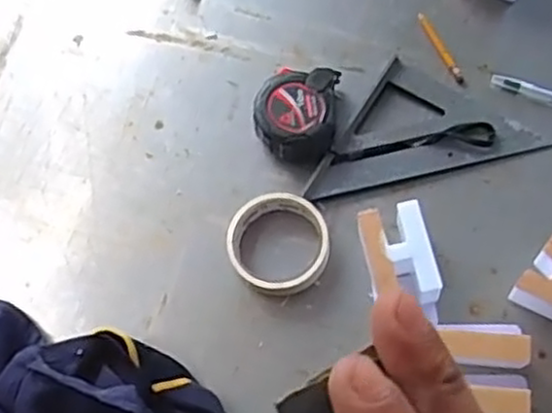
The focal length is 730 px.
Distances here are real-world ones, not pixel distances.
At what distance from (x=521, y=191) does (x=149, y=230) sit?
1.171ft

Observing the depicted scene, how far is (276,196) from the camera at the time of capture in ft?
2.217

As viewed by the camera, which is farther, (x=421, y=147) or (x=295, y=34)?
(x=295, y=34)

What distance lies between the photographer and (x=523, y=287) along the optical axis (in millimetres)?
600

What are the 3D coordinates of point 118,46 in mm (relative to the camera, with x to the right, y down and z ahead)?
(-166, -170, 790)

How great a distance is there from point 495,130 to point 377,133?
0.114m

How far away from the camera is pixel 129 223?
710mm

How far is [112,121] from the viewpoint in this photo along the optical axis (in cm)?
75.5

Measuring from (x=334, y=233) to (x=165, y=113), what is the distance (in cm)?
21.8

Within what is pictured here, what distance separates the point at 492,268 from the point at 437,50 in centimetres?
23.6

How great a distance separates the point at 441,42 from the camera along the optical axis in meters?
0.741

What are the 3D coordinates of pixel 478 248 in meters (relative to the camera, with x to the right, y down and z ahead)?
(0.187, 0.039, 0.661)

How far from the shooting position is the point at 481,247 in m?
0.661

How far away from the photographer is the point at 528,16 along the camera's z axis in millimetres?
756

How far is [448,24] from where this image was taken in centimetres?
75.1

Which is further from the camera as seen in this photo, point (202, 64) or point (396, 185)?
point (202, 64)

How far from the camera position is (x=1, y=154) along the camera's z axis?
0.746 metres

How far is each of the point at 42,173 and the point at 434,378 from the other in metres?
0.629

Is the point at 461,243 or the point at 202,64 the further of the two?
the point at 202,64

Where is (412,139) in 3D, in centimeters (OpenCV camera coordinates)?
(13.3, -6.5, 70.3)

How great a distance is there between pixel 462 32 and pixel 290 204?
0.262m
